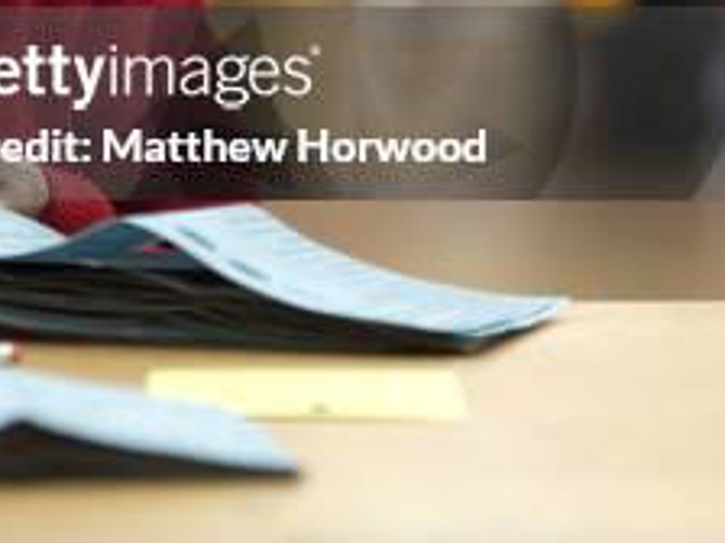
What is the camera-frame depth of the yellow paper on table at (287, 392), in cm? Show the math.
Edges: (151, 392), (466, 392)
True span across the line of sight ≈ 15.8 cm
Apparent span = 466 - 151 = 315 px
Focal length ≈ 7590 px
Distance from the camera = focal length × true span / apparent span = 7590 × 15.8 / 315 = 380.7 cm
